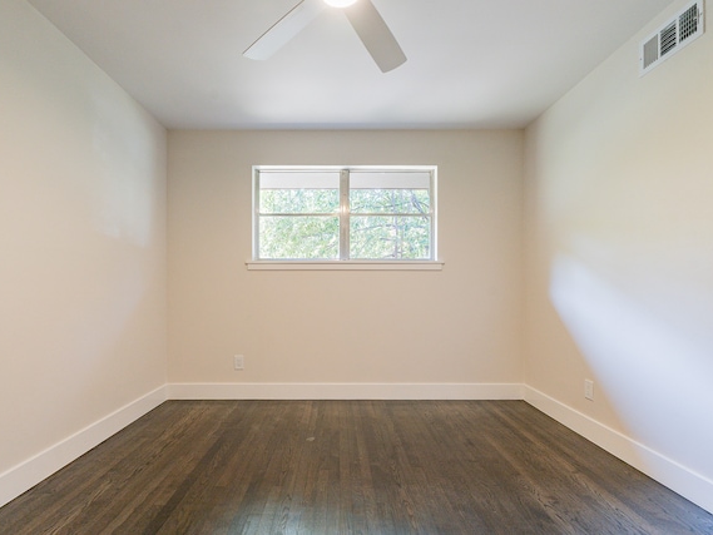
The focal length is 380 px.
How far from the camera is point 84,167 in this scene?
7.60 ft

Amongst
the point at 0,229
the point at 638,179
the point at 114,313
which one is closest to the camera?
the point at 0,229

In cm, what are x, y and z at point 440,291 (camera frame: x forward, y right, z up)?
(354, 76, -22)

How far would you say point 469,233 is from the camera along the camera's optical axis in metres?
3.57

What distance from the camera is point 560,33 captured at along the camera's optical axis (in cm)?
219

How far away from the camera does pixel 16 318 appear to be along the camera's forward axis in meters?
1.81

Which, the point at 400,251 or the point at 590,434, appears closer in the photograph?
the point at 590,434

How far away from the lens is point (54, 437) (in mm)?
2036

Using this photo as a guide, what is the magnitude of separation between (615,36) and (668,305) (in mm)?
1538

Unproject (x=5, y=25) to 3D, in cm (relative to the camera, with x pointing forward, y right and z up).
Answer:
(175, -165, 114)

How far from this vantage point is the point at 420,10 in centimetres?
196

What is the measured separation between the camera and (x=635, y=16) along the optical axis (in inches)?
81.8

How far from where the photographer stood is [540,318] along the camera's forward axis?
3.28 meters

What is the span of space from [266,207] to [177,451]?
2.15 m

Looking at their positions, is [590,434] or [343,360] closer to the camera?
[590,434]

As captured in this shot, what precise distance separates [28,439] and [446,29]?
3.04 m

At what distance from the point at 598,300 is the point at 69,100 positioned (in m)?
3.48

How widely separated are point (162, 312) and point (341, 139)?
224cm

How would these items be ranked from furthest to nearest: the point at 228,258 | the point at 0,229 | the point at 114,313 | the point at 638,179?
the point at 228,258 → the point at 114,313 → the point at 638,179 → the point at 0,229

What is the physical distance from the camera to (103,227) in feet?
8.20

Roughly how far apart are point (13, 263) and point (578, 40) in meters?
3.24

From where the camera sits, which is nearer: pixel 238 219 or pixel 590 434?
pixel 590 434

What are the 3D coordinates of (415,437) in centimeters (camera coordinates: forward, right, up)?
(260, 39, -115)
